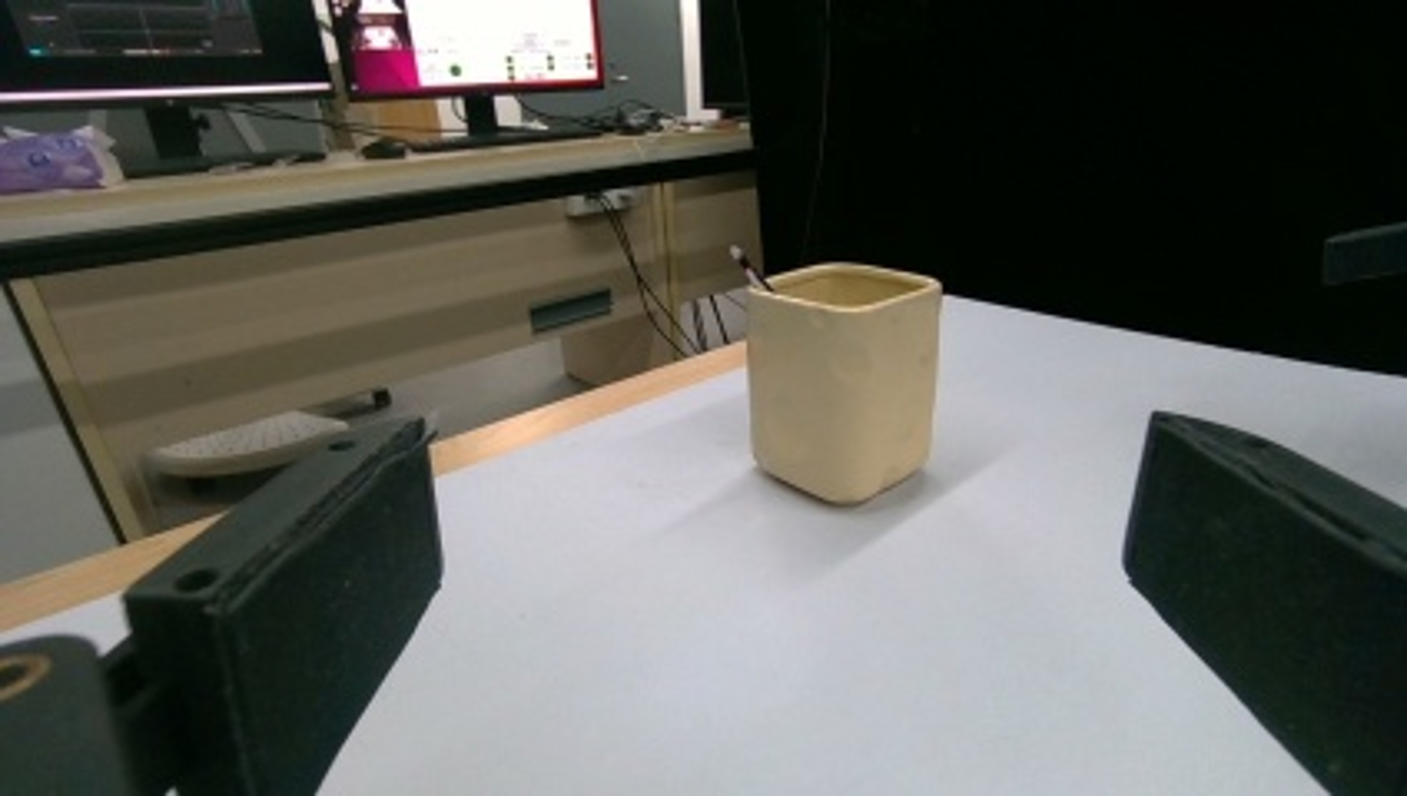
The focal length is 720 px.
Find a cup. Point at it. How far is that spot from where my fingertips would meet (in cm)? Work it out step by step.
Where the fingertips would meet: pixel (766, 446), depth ~ 11.4 cm
Cup: pixel (844, 379), depth ~ 34.2 cm
Forward = object depth - fingertip depth = 34.2 - 11.4 = 22.8 cm
Right of the fingertips ~ 5.7 cm
Down from the fingertips ~ -1.6 cm
Total distance = sqrt(forward**2 + right**2 + down**2) = sqrt(22.8**2 + 5.7**2 + (-1.6)**2) = 23.6 cm
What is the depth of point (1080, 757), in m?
0.23
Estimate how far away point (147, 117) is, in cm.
147.7
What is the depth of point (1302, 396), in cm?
46.8
